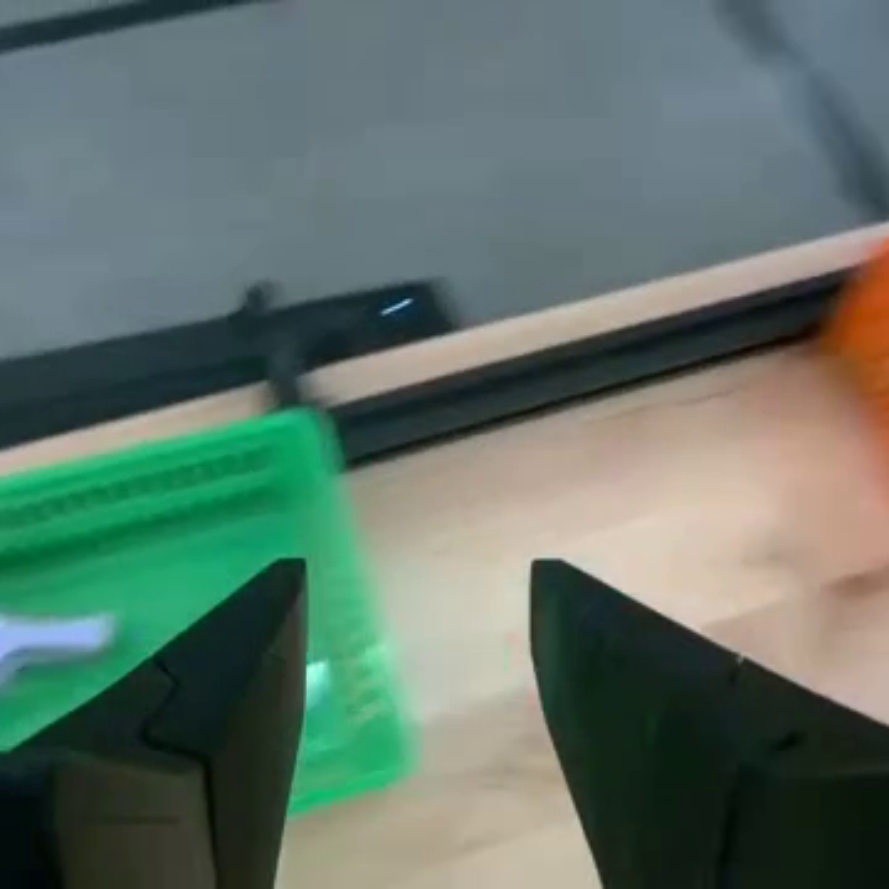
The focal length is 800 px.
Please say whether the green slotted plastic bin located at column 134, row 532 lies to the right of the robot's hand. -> No
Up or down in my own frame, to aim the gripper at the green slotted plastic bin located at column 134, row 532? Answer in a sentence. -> To aim directly at the green slotted plastic bin located at column 134, row 532, the end effector must shift, in its own frame, down.
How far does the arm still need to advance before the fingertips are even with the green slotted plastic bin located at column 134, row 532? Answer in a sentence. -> The fingertips would come level with the green slotted plastic bin located at column 134, row 532 after a forward move of 15.6 centimetres.
